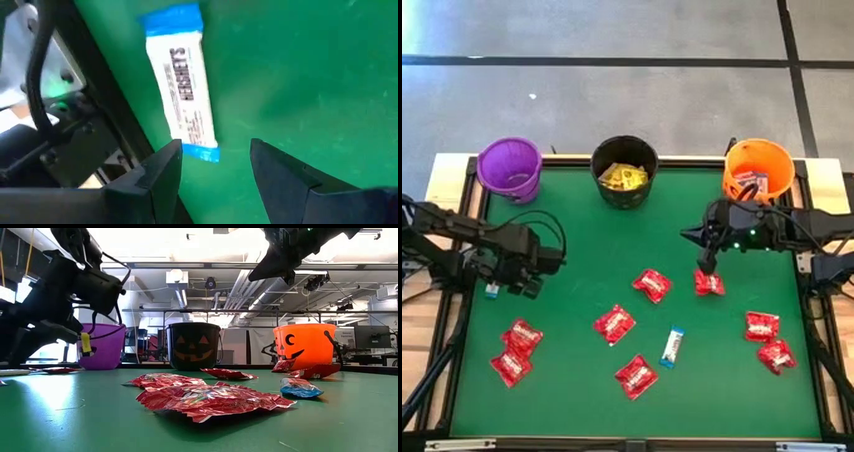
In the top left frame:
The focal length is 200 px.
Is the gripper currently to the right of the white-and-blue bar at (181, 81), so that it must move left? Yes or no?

yes

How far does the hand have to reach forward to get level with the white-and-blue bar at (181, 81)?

0.8 inches along the approach axis.

